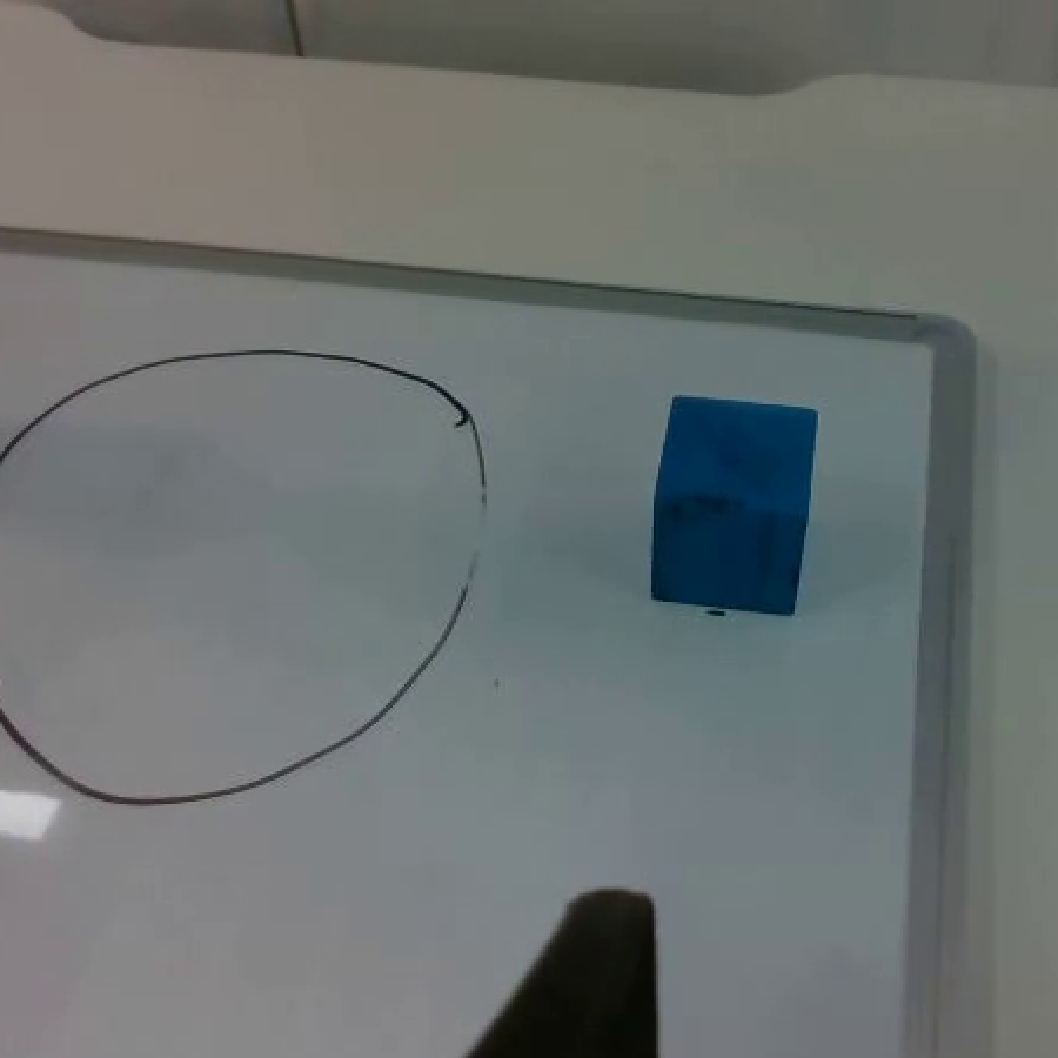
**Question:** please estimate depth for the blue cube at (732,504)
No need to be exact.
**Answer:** 0.44 m.

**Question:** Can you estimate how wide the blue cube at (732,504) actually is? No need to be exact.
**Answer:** 0.05 m.

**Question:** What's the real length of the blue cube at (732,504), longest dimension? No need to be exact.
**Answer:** 0.07 m.

